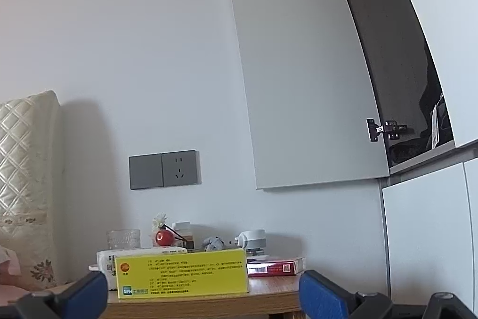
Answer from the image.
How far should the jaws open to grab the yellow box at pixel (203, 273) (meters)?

Close to 0.052 meters.

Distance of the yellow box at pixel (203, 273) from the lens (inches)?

Close to 16.3 inches.

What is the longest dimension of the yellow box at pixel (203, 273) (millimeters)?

Estimated 163 millimeters.

